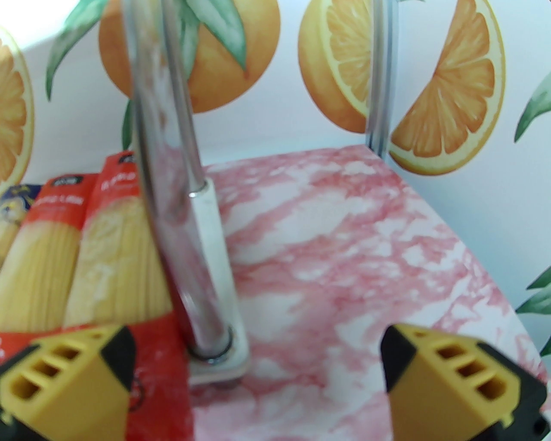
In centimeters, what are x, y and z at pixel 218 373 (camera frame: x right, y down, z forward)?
(-2.1, 8.8, 13.4)

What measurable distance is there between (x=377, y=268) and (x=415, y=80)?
0.302 metres

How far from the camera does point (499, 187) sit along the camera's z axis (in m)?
0.244

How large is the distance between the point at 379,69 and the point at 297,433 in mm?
488

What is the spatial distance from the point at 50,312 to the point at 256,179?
0.317 m

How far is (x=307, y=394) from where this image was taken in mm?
171

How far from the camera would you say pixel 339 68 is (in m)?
0.411

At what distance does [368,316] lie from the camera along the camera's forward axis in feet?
0.722

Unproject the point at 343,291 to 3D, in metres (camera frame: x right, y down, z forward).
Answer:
(0.077, 0.074, 0.244)

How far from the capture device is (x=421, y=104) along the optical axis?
1.191 feet

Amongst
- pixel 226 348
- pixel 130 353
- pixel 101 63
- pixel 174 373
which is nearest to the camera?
pixel 130 353

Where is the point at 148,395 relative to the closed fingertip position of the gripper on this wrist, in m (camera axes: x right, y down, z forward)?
(-0.047, 0.028, 0.002)

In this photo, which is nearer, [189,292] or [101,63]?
[189,292]

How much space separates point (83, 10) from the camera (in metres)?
0.272

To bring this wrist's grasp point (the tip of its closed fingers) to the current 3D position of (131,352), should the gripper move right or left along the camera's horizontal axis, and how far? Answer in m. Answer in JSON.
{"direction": "left", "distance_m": 0.050}

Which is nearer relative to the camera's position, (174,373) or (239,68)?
(174,373)

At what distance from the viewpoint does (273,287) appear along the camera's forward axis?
254mm

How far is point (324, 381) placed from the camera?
0.178 m

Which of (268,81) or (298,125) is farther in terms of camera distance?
(298,125)

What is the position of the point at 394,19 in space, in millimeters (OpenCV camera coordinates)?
(219, -302, 337)

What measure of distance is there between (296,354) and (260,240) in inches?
5.24

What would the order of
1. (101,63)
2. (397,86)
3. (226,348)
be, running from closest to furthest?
(226,348) < (101,63) < (397,86)

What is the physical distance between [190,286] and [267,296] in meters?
0.156

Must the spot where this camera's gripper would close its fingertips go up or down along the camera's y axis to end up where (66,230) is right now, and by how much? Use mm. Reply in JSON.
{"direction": "up", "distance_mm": 32}

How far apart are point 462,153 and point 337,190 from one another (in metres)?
0.188

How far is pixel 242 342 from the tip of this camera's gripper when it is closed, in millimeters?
64

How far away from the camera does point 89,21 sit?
28.6 centimetres
